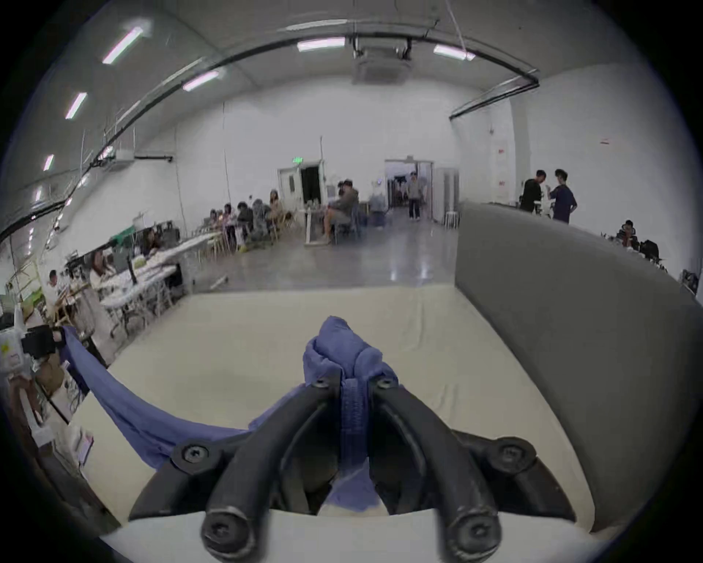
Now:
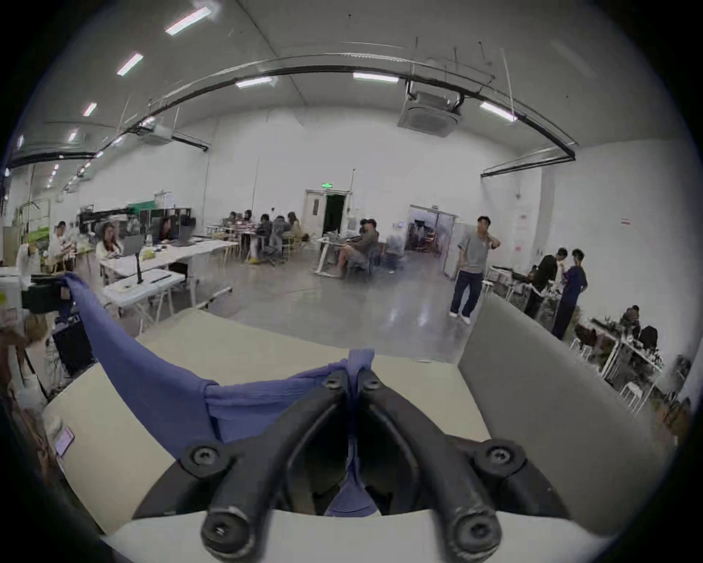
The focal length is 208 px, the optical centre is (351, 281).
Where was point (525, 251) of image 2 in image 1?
[509, 185]
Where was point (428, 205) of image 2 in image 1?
[403, 156]
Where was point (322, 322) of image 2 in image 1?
[319, 284]
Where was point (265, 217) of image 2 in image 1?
[242, 204]
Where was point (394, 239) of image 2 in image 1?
[376, 197]
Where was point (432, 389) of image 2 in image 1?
[431, 306]
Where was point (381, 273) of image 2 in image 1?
[370, 231]
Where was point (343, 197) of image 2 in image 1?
[316, 168]
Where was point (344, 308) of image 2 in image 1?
[339, 268]
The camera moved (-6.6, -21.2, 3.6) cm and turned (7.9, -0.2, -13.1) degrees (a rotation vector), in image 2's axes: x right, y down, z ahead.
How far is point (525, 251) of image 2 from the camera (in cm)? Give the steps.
Same point in image 1: (509, 185)
Lens distortion: too large to triangulate
Estimated depth ≈ 548.3 cm
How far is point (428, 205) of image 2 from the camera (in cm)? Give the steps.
Same point in image 1: (403, 156)
Lens distortion: too large to triangulate
Estimated depth ≈ 636.3 cm
